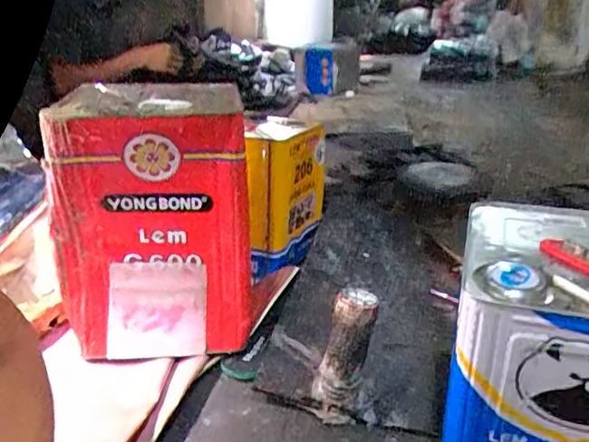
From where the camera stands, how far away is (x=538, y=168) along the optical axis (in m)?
1.594

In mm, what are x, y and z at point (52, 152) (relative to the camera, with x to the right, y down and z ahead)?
(-292, -82, 645)

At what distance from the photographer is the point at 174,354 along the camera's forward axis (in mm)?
761

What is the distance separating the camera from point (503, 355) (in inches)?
19.74

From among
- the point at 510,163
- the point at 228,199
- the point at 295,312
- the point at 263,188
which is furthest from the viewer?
the point at 510,163

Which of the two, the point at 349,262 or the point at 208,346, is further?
the point at 349,262

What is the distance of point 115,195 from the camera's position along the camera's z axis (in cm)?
68.6

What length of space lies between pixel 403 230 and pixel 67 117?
800mm

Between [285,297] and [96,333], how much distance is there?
298mm

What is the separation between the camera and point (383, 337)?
81.1 cm

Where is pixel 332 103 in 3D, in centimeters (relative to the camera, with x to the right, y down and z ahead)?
(18.9, -59.1, 269.9)

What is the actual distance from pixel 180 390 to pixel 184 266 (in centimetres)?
16.5

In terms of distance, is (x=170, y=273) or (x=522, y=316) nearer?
(x=522, y=316)

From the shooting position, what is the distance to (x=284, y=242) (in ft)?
3.381

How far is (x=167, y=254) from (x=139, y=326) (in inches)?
4.50

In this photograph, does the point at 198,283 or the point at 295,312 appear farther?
the point at 295,312

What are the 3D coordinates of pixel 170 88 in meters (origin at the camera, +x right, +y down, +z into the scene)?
(-0.186, -0.200, 0.806)

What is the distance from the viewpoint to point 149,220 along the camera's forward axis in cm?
70.9

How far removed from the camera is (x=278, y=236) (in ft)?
3.323

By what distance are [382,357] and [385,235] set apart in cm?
47.8

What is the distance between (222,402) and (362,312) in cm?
24.3

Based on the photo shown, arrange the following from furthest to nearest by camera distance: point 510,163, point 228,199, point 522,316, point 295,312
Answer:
1. point 510,163
2. point 295,312
3. point 228,199
4. point 522,316

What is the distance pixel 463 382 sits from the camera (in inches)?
20.98
